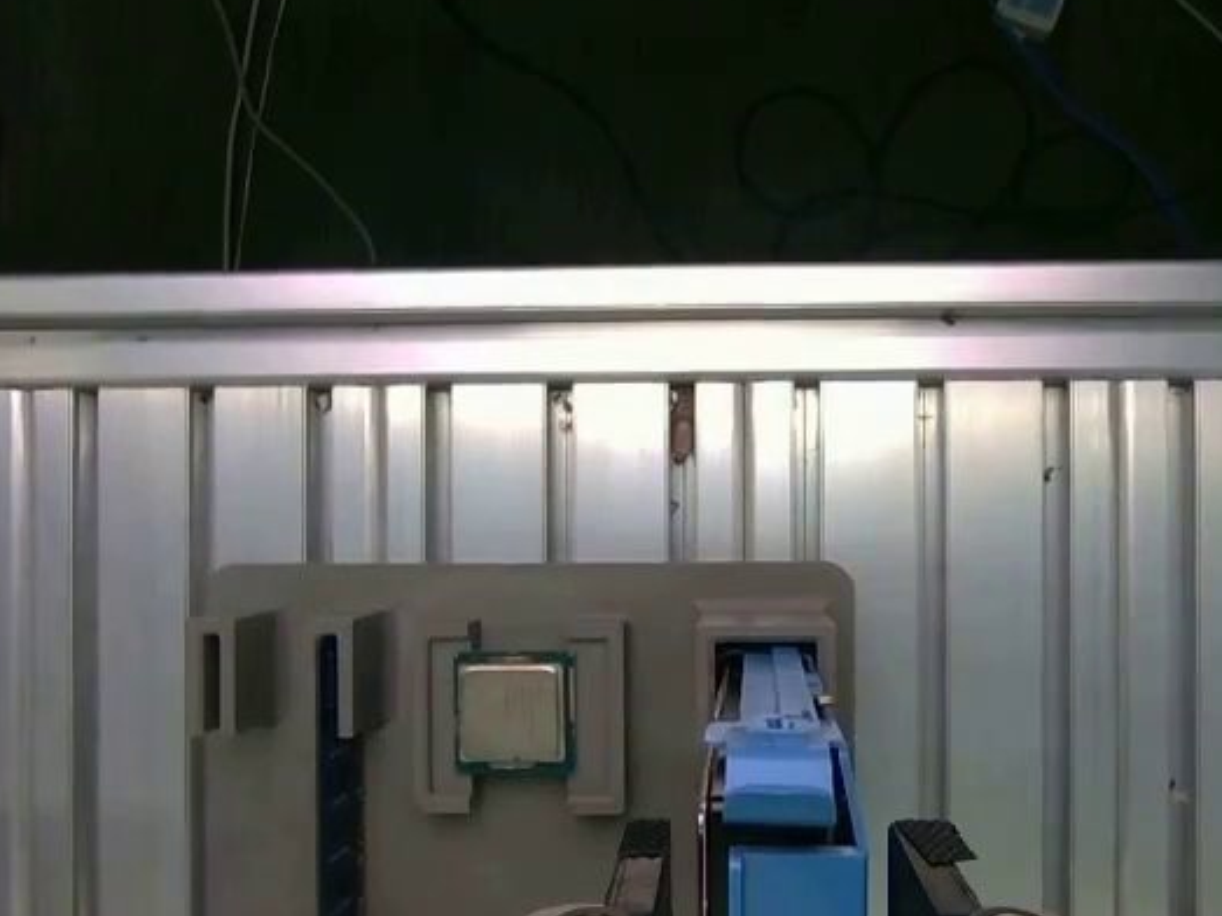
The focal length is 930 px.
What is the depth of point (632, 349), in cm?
30.1
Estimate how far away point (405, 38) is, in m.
1.159
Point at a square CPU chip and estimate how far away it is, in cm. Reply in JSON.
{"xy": [517, 725], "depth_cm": 27.9}
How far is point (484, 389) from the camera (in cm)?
30.2
